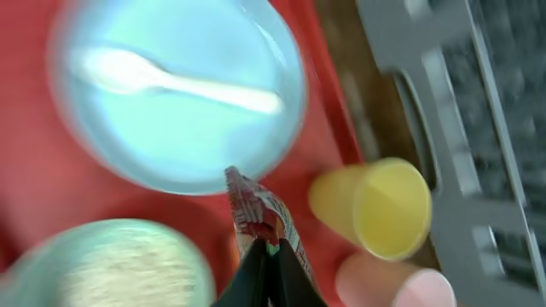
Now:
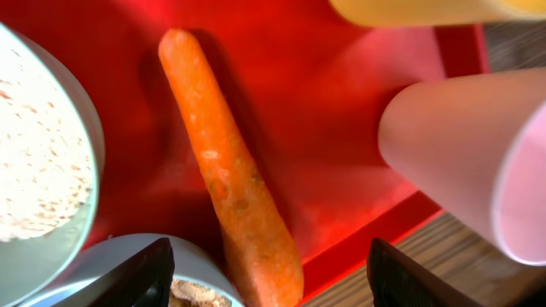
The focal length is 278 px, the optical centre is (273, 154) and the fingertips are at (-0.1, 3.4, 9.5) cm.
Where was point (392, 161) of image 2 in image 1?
[344, 298]
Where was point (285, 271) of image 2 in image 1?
out of view
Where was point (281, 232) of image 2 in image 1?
out of view
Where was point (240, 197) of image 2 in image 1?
out of view
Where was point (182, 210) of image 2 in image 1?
out of view
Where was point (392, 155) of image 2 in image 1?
[344, 293]
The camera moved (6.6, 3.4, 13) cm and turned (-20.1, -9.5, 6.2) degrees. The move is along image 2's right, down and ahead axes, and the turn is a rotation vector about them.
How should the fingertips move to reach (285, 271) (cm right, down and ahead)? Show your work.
Match in image 1: out of view, so can't triangulate
Estimated depth ~ 13.0 cm
Right of the camera = (x - centre x) * depth / focal length = (285 - 273) * 13.0 / 278 = 0.6 cm
Down from the camera = (y - centre y) * depth / focal length = (271 - 154) * 13.0 / 278 = 5.5 cm
Offset = (right, down, depth) - fingertips = (0.6, 5.5, 13.0) - (-0.1, 3.4, 9.5) = (0.7, 2.1, 3.5) cm
Between the fingers? no
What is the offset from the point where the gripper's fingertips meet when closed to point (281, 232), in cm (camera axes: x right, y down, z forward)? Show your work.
Match in image 1: out of view, so can't triangulate
Estimated depth ~ 13.3 cm
Right of the camera = (x - centre x) * depth / focal length = (281 - 273) * 13.3 / 278 = 0.4 cm
Down from the camera = (y - centre y) * depth / focal length = (232 - 154) * 13.3 / 278 = 3.7 cm
Offset = (right, down, depth) - fingertips = (0.4, 3.7, 13.3) - (-0.1, 3.4, 9.5) = (0.5, 0.3, 3.8) cm
Between the fingers? no
